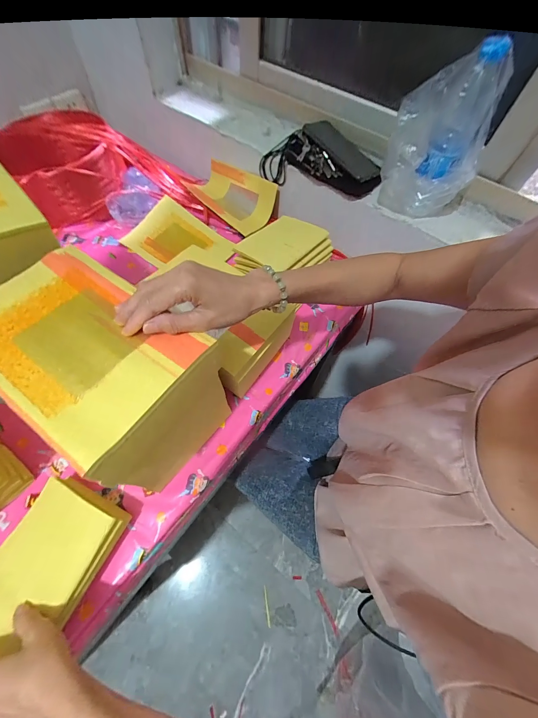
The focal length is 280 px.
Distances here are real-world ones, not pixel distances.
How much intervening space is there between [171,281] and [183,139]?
0.800m

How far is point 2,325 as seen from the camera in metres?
0.286

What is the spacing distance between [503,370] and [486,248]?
0.138 meters

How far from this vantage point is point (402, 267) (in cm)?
35.7

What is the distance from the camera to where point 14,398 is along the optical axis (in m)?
0.247

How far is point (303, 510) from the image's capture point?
55.1cm

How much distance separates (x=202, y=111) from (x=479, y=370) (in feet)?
2.686

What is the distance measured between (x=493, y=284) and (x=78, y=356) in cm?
39.0

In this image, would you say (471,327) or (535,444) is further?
(471,327)

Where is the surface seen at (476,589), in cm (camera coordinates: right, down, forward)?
(12.9, 14.3, 17.4)

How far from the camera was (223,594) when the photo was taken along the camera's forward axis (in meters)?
0.951

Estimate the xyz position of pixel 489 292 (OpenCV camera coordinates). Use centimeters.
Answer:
(19.6, -5.9, 24.7)

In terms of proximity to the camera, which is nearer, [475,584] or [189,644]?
[475,584]

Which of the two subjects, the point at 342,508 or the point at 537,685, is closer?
the point at 537,685

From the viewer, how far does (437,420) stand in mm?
225

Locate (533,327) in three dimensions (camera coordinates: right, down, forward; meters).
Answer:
(0.208, -0.024, 0.219)

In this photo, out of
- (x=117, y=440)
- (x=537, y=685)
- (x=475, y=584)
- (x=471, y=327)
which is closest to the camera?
(x=537, y=685)

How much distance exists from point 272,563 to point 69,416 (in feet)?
3.409

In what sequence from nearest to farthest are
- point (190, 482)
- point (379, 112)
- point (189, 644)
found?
point (190, 482) → point (379, 112) → point (189, 644)

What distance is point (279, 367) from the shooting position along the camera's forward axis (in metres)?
0.528

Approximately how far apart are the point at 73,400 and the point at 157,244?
20.45 inches

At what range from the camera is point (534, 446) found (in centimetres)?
15.4

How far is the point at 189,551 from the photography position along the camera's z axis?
0.980m
